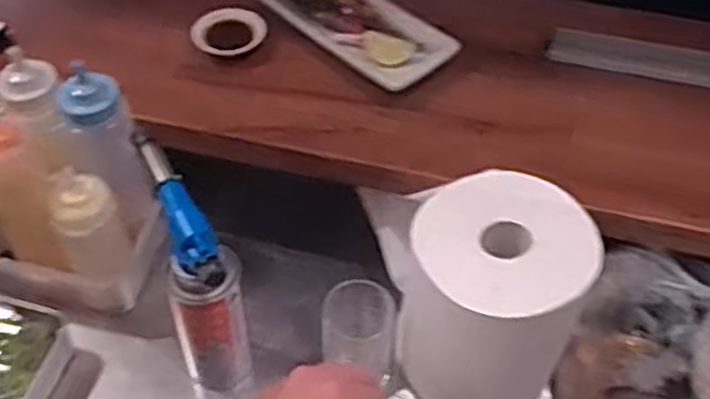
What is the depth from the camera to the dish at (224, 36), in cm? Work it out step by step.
Edge pixels: (189, 33), (268, 33)
Actual size parallel to the image plane ≈ 8.8 cm
Size in the image = 268 - 189 = 79 px
Focal length ≈ 800 px
Distance from the camera = focal length * actual size / size in the image = 800 * 8.8 / 79 = 89.1 cm
